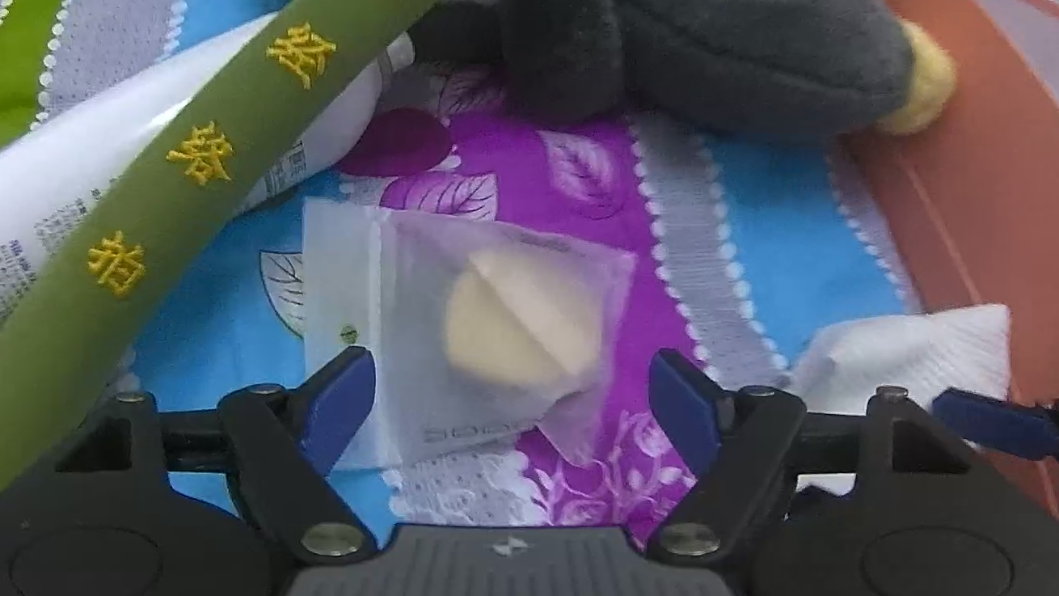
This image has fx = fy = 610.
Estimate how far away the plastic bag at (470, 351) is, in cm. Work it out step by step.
Real size ~ 9.5 cm
Opposite edges: (305, 331), (611, 368)
Size in the image = sqrt((611 - 305)**2 + (368 - 331)**2) = 308 px
Distance = focal length * real size / size in the image = 610 * 9.5 / 308 = 18.8 cm
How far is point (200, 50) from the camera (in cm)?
17.1
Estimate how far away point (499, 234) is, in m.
0.202
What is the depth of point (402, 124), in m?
0.236
